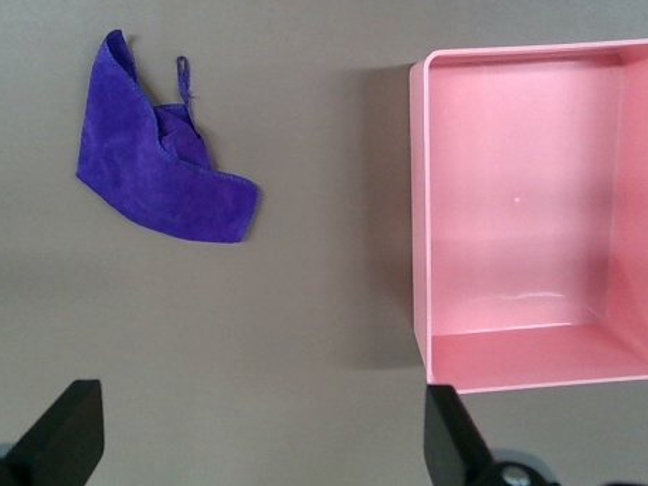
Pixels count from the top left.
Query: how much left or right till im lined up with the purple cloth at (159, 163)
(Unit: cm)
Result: 12.9 centimetres to the left, approximately.
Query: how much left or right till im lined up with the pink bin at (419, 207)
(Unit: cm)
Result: 12.4 centimetres to the right, approximately.
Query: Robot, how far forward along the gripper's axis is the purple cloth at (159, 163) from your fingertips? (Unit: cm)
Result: Still 38.6 centimetres.
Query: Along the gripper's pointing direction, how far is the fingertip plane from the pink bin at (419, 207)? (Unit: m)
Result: 0.370 metres from the fingertips.
